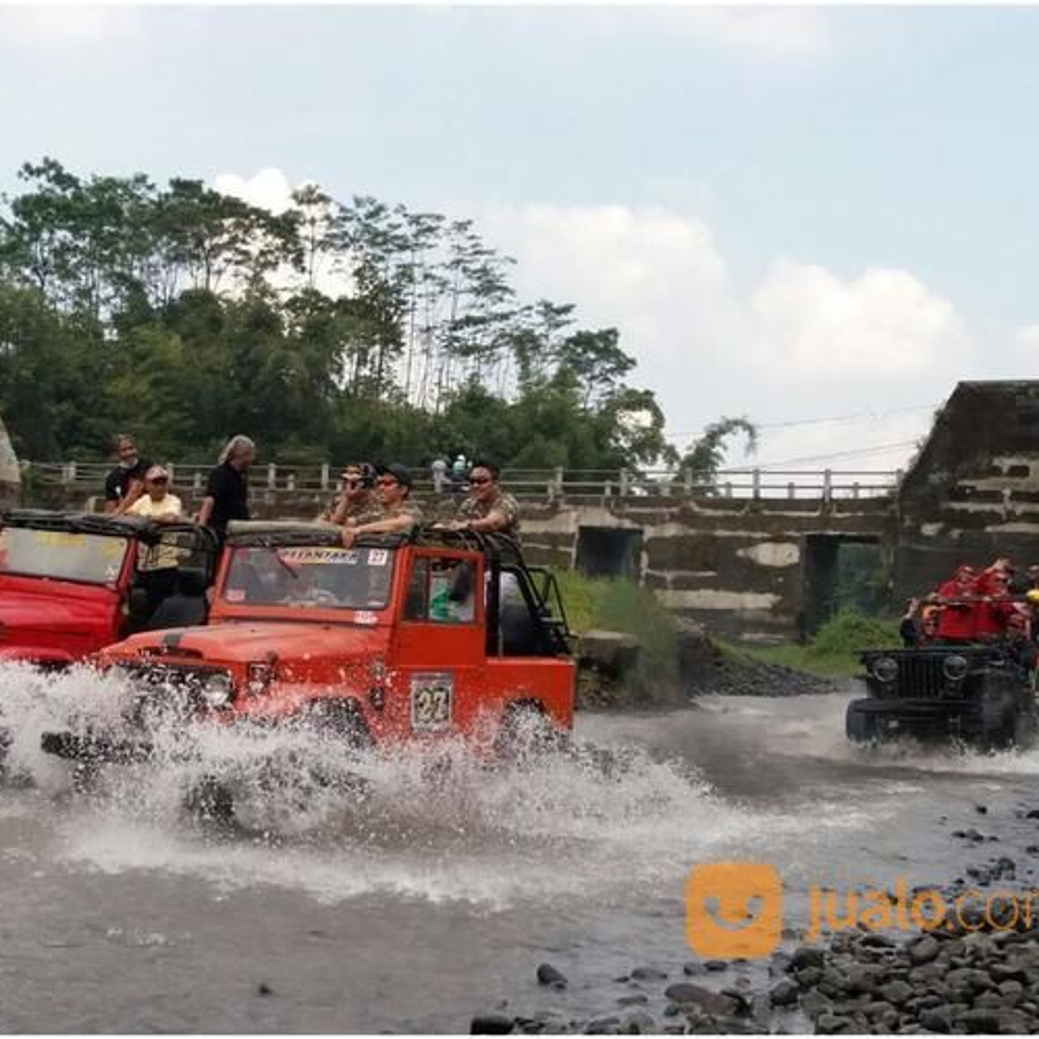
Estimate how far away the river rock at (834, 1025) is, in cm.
675.8
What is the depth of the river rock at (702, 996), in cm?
710.4
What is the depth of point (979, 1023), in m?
6.730
